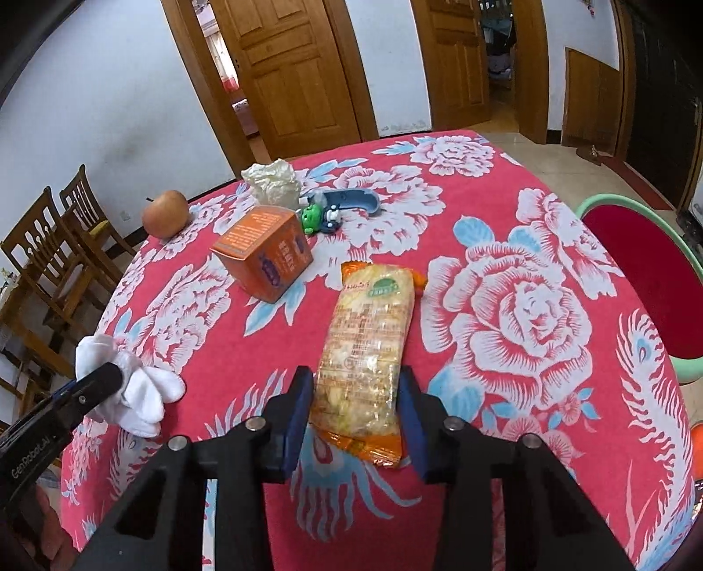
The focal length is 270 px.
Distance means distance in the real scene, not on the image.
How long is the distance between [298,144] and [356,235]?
200.2 centimetres

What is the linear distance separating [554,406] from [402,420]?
80mm

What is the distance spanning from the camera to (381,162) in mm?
285

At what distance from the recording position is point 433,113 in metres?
1.327

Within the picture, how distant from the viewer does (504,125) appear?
167.1 centimetres

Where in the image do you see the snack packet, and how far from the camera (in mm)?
[368,346], 120 mm

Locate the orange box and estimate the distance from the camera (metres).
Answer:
(264, 258), 0.158 metres

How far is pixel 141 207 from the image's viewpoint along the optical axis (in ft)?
5.096

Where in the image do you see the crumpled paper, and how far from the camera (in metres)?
[272,182], 0.195 metres

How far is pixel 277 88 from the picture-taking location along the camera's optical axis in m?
1.389

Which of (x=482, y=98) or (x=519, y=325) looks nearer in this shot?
(x=519, y=325)

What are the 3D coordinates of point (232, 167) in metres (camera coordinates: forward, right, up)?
(1.509, -0.801, 0.927)

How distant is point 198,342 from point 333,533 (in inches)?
6.12

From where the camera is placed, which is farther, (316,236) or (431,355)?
(316,236)

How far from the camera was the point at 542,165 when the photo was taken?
1207mm

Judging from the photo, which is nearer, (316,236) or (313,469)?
(313,469)

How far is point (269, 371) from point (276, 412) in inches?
2.59

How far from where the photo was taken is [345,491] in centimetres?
10.1

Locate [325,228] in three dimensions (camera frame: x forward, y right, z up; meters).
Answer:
(0.210, -0.022, 0.062)

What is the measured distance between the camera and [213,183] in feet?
5.173
